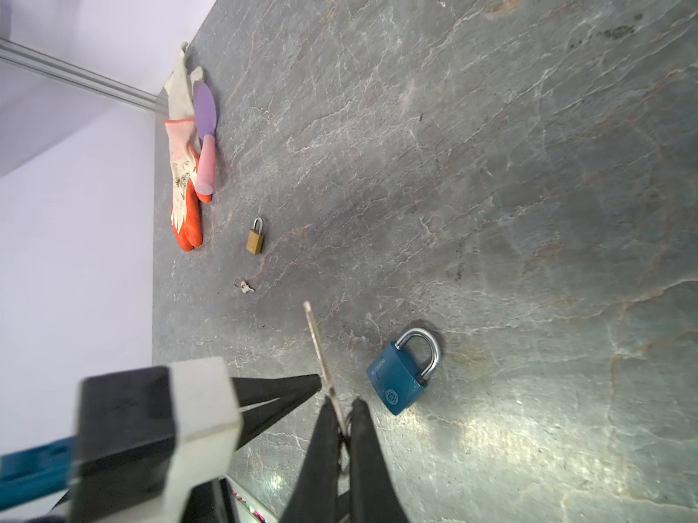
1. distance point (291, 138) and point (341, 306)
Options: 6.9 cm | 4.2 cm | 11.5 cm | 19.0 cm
19.0 cm
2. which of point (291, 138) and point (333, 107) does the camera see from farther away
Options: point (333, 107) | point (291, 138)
point (291, 138)
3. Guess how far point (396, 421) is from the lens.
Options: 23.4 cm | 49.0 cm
23.4 cm
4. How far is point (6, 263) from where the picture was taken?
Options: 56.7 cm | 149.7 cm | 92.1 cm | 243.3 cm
56.7 cm
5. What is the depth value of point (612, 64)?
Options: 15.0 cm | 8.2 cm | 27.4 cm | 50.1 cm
15.0 cm
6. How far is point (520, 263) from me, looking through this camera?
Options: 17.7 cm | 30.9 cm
17.7 cm
